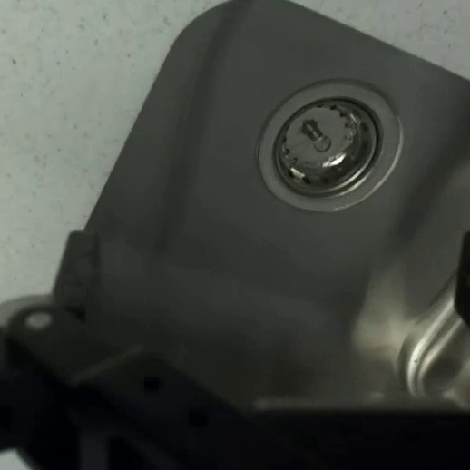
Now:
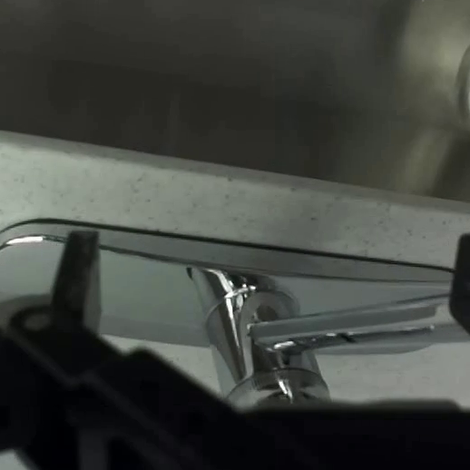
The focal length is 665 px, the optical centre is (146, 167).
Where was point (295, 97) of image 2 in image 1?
[283, 357]
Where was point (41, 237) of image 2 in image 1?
hidden
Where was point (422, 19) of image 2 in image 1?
[376, 311]
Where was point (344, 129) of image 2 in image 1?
[316, 386]
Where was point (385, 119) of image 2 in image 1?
[346, 379]
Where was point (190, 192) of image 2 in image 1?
hidden
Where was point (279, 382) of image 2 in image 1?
out of view
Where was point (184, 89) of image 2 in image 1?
[206, 346]
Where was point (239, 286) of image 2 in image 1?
out of view
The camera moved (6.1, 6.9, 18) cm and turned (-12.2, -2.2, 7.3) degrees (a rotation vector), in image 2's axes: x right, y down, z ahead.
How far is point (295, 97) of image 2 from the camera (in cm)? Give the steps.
In image 1: (283, 357)
Lens distortion: small
With the camera's turn undone = (283, 357) rotated by (12.2, 2.2, -7.3) degrees = (318, 192)
Shift in y = 192 - 97 = 95 px
Pixels from centre = 192 - 167 = 25 px
Depth = (focal length * move down - pixels from centre * move ahead) / shift = (665 * 6.9 - 25 * 18) / 95 = (4588.5 - 450) / 95 = 4138.5 / 95 = 43.6 cm
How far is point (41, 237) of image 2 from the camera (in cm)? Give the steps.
In image 1: hidden, so can't triangulate
Depth by eye ≈ 28.5 cm
